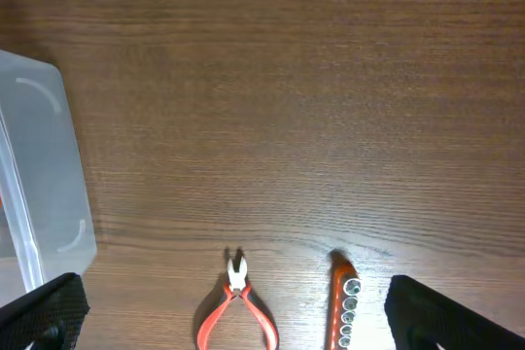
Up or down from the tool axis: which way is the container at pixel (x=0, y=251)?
down
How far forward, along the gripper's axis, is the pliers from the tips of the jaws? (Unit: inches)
roughly 5.4 in
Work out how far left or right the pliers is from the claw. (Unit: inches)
right: 0.2 in
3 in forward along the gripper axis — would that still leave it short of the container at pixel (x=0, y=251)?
yes
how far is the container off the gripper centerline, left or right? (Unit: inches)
left: 8.3 in
